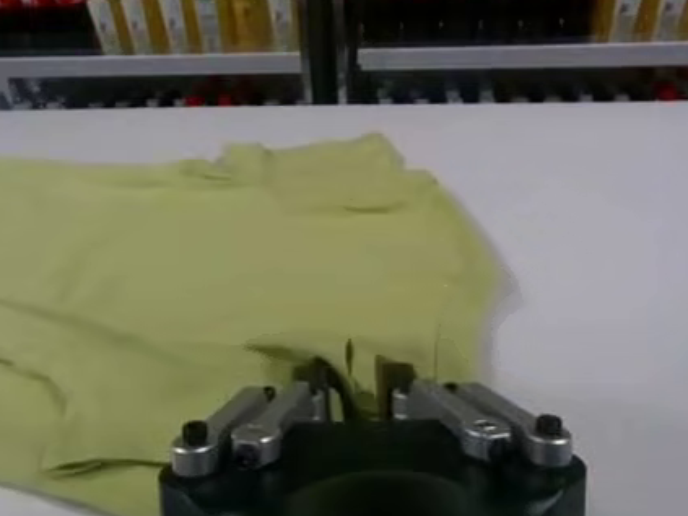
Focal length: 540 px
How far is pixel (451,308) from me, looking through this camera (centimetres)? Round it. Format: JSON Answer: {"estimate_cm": 31}
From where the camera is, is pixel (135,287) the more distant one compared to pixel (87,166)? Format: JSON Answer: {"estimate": false}
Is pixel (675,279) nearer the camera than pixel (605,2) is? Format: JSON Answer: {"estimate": true}
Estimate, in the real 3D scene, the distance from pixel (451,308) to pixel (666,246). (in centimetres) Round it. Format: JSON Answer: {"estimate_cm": 16}
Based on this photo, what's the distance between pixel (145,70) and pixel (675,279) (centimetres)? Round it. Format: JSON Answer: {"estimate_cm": 105}
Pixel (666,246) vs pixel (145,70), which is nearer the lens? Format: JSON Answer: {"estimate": "pixel (666,246)"}
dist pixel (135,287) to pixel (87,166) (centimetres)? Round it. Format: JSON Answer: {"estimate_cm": 20}
